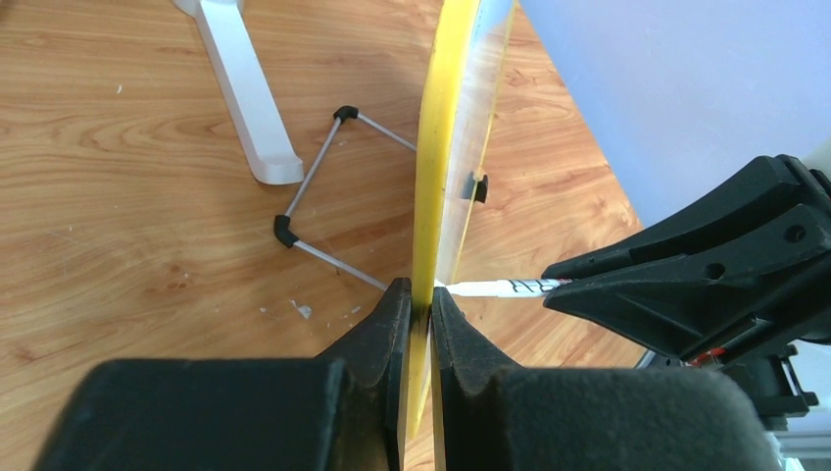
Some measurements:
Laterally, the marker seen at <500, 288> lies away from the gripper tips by 4.3 centimetres to the right.
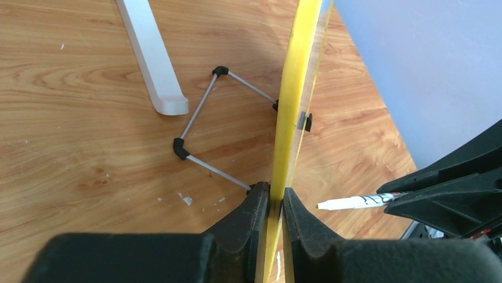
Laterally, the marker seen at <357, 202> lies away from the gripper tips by 6.4 centimetres to the right.
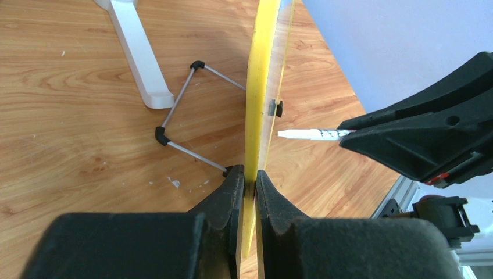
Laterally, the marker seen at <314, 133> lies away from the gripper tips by 5.4 centimetres to the right.
